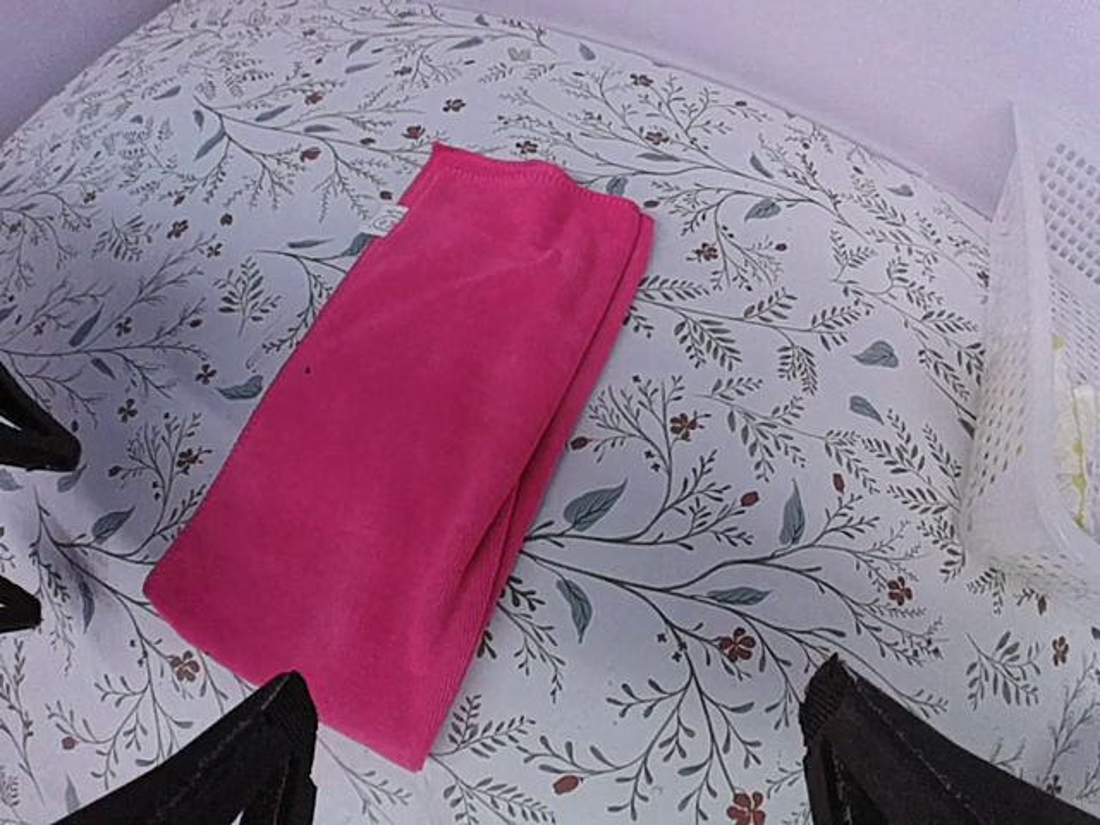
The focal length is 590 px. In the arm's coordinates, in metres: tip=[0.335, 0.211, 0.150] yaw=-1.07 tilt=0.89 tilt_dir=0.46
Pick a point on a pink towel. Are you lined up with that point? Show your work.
Pink towel: pixel (346, 554)
Where the gripper would land if lowered vertically: (546, 688)
Error right in the image ≈ -0.084 m
Error up in the image ≈ 0.054 m
Image right, in the arm's axes = (cos(yaw), sin(yaw)) = (cos(-1.07), sin(-1.07)) = (0.480, -0.877)
Image up, in the arm's axes = (-sin(yaw), cos(yaw)) = (0.877, 0.480)
Move = error right · image right + error up · image up = -0.084 · (0.480, -0.877) + 0.054 · (0.877, 0.480) = (0.007, 0.100) m
Goal = tip + move = (0.335, 0.211) + (0.007, 0.100) = (0.342, 0.311) m
Distance to move = √(0.007² + 0.100²) = 0.100 m
Lined up (within 0.02 m)? 0.100 ≥ 0.02, so no
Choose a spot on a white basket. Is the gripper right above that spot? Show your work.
White basket: pixel (1018, 523)
Where the gripper would land if lowered vertically: (546, 688)
Error right in the image ≈ 0.201 m
Error up in the image ≈ 0.042 m
Image right, in the arm's axes = (cos(yaw), sin(yaw)) = (cos(-1.07), sin(-1.07)) = (0.480, -0.877)
Image up, in the arm's axes = (-sin(yaw), cos(yaw)) = (0.877, 0.480)
Move = error right · image right + error up · image up = 0.201 · (0.480, -0.877) + 0.042 · (0.877, 0.480) = (0.133, -0.156) m
Goal = tip + move = (0.335, 0.211) + (0.133, -0.156) = (0.468, 0.055) m
Distance to move = √(0.133² + (-0.156)²) = 0.205 m
Lined up (within 0.02 m)? 0.205 ≥ 0.02, so no
